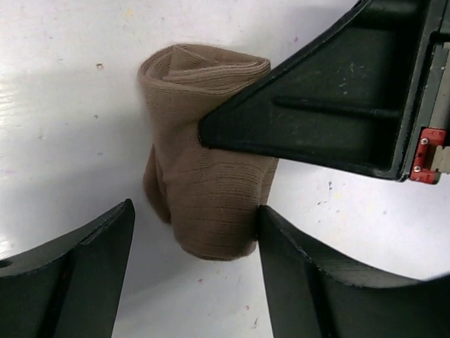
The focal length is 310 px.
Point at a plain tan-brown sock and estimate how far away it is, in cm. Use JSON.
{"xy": [207, 191], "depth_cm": 13.7}
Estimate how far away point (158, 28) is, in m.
0.152
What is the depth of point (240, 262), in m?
0.192
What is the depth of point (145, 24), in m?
0.149
